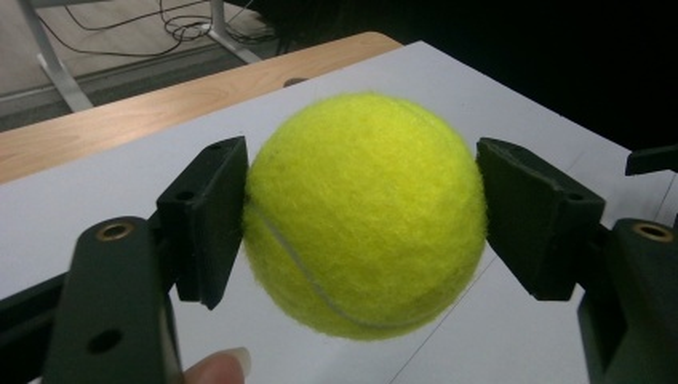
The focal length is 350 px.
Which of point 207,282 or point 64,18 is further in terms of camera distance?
point 64,18

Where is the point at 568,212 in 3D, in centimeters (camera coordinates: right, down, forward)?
(5.0, 0.4, 7.5)

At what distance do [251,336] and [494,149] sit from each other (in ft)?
0.594

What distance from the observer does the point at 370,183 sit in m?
0.083

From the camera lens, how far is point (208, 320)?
0.215 meters

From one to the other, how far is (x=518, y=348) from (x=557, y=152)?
0.277 metres

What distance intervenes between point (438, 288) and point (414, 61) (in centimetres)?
50.1

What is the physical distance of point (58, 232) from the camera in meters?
0.242

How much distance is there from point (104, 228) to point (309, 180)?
0.046 m

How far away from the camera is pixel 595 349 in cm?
6.8

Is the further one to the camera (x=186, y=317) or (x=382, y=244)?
(x=186, y=317)

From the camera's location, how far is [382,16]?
4.740ft

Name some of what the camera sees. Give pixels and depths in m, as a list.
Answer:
- white table [96, 208]: 0.261 m
- tennis ball [363, 215]: 0.082 m

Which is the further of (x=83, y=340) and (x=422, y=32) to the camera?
(x=422, y=32)

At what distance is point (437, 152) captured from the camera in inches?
3.55

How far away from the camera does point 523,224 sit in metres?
0.087

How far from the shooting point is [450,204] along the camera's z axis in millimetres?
87

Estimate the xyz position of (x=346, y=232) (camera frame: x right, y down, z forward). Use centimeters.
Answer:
(0.2, 1.0, 8.2)
